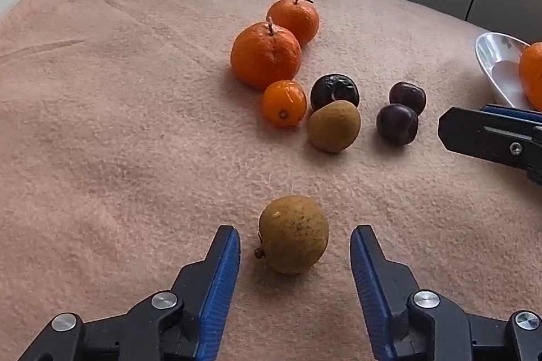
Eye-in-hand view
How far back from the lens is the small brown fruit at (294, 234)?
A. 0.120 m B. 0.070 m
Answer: A.
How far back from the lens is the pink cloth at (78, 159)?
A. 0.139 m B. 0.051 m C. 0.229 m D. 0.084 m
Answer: A.
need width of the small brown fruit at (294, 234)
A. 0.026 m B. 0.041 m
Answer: A.
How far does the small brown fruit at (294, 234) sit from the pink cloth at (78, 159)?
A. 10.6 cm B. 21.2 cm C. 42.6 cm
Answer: A.
